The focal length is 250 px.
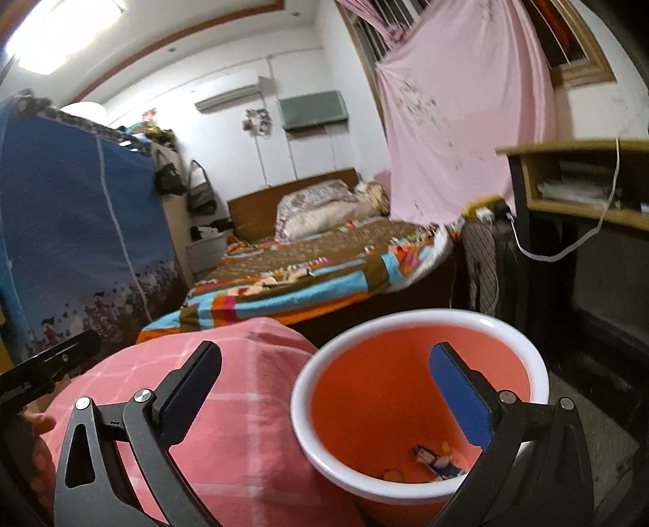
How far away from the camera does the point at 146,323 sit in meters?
1.105

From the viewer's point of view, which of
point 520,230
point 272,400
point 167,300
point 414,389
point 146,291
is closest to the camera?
point 272,400

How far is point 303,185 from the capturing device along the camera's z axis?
94.74 inches

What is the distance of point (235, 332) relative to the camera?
313 mm

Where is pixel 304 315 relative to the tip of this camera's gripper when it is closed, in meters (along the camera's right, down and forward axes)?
(-0.049, 0.085, 0.548)

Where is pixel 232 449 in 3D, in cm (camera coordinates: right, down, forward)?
(-6.6, 13.2, 14.1)

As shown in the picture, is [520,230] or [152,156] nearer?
[520,230]

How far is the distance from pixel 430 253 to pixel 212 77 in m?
2.969

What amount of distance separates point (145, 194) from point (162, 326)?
50.82 inches

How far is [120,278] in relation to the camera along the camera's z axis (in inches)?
38.11

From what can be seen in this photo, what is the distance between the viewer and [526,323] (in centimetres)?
50.4

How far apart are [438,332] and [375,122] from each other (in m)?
1.948

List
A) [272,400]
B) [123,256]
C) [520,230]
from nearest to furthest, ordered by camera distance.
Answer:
[272,400] < [520,230] < [123,256]

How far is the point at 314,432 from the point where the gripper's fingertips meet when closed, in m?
0.118

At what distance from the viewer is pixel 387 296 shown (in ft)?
2.301

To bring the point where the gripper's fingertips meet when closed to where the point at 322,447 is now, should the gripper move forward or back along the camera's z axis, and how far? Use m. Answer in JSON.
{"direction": "forward", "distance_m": 0.035}

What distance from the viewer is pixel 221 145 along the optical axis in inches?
89.14

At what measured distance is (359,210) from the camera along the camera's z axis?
201.7 centimetres

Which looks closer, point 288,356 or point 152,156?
point 288,356

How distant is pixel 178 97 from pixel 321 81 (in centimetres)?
166.6

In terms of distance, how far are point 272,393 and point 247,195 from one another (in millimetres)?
2424

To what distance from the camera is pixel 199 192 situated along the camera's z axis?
2268mm

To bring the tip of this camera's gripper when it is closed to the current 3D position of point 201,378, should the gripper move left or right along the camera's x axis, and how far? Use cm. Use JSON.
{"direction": "left", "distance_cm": 5.1}

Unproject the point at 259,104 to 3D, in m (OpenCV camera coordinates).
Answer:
(-0.673, -1.798, 2.204)

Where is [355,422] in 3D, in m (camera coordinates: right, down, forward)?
(0.045, 0.202, 0.286)

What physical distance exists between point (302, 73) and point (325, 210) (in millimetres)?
1764

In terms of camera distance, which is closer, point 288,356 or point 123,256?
point 288,356
